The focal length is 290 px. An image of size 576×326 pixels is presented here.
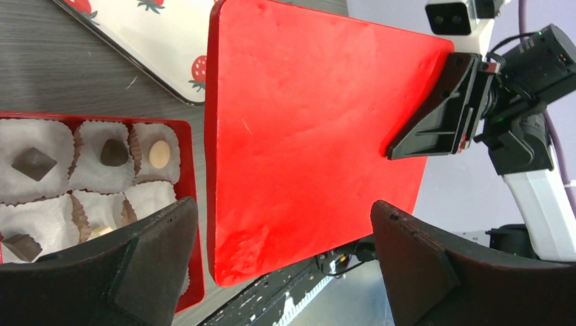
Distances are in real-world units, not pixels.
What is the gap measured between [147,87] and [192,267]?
0.859ft

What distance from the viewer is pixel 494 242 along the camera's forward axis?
0.514 meters

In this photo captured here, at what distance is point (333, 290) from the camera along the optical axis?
742 millimetres

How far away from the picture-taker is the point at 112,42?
36.6cm

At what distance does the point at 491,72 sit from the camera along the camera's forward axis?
0.272 m

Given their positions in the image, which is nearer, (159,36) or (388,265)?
(388,265)

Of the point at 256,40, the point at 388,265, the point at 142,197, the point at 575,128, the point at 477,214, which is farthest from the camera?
the point at 477,214

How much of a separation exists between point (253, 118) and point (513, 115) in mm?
326

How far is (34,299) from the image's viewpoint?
0.053 m

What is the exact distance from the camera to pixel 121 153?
363mm

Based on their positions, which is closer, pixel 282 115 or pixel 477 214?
pixel 282 115

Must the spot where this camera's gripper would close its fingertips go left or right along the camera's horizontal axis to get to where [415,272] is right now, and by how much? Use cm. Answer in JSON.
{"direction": "right", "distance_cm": 4.4}

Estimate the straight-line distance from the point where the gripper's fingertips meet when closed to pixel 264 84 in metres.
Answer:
0.075

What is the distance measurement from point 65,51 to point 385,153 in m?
0.379

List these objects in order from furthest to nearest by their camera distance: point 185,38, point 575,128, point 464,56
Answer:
point 575,128
point 185,38
point 464,56

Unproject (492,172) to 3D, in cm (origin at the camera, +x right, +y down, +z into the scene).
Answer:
(53.5, 2.1, 75.9)

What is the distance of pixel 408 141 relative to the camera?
28.2 centimetres

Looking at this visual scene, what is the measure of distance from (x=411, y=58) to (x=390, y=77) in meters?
0.030

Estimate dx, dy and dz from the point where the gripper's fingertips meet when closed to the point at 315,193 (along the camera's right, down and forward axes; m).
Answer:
(0.025, 0.006, 0.091)

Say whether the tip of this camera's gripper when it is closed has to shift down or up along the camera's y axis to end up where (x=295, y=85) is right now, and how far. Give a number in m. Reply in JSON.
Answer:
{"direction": "up", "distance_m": 0.070}

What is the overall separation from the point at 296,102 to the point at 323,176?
69mm

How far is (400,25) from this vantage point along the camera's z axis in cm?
80.0

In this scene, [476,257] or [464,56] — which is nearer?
[476,257]

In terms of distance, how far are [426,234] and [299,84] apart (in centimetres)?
13.3

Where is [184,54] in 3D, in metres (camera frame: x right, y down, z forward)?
(-0.160, -0.170, 0.451)

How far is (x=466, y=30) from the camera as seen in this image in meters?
0.284

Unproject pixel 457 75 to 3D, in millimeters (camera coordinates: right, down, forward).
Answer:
(161, -85, 277)
